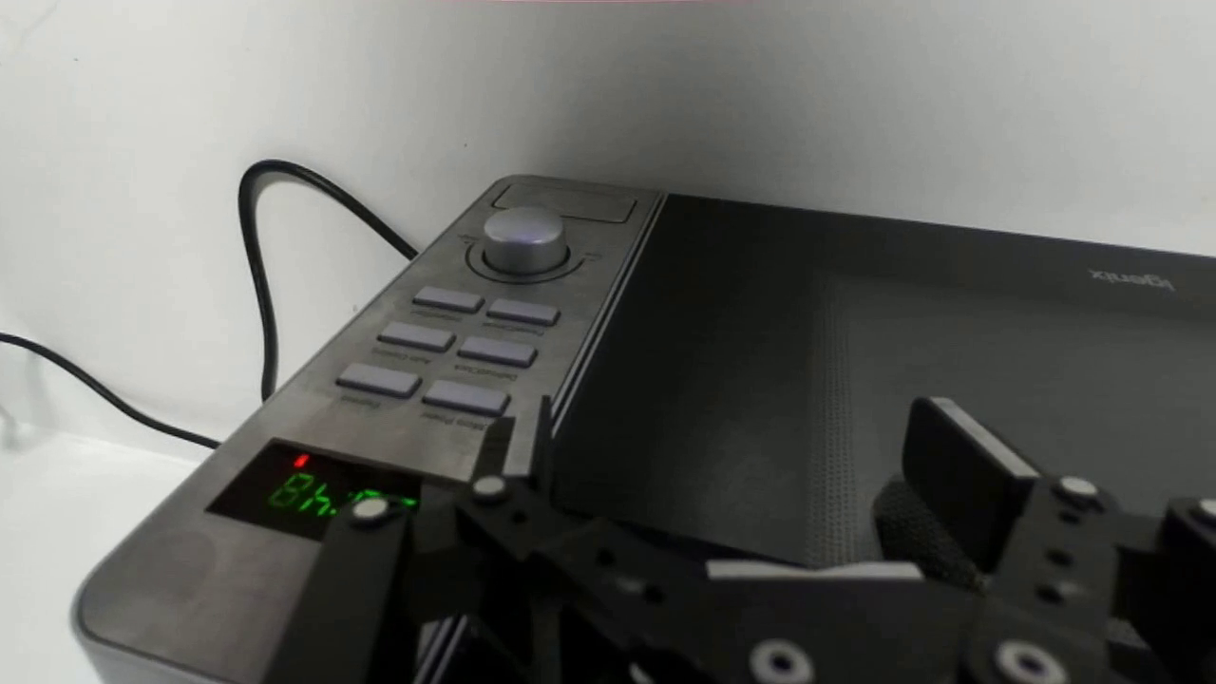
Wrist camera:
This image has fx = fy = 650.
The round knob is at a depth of 0.235m.
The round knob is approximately 0.029m in width.
